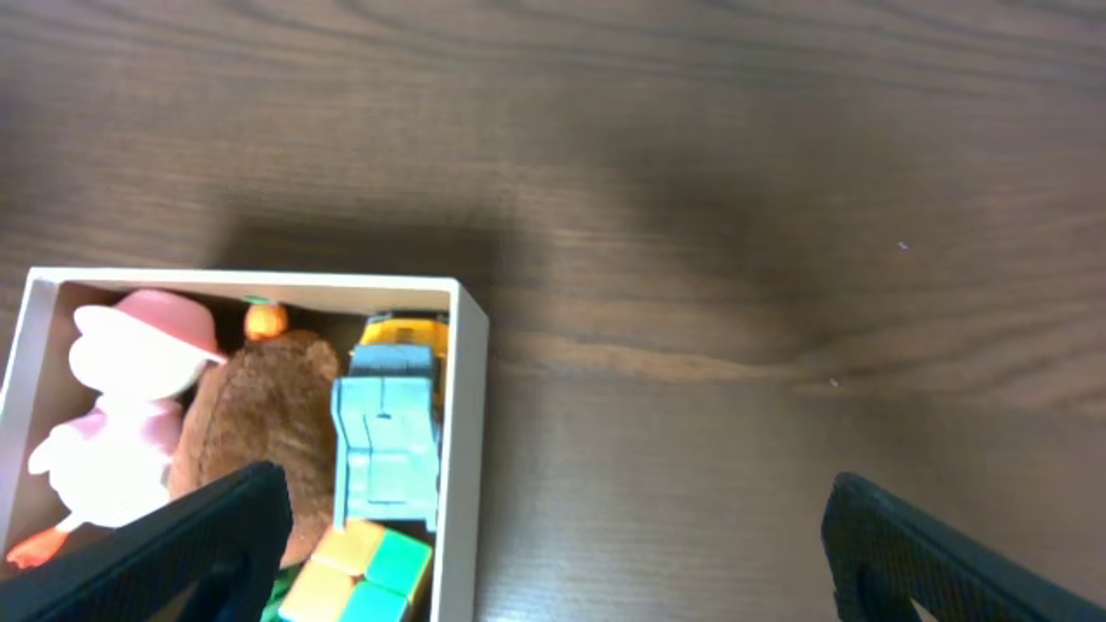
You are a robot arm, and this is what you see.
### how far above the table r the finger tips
22.6cm

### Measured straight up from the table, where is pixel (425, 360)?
7.1cm

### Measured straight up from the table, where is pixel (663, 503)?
0.0cm

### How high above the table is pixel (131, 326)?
9.5cm

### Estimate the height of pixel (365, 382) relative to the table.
7.9cm

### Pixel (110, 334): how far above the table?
9.4cm

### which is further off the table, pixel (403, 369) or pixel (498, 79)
pixel (403, 369)

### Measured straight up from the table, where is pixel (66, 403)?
8.2cm

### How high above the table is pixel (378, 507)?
6.6cm

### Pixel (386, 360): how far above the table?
7.1cm

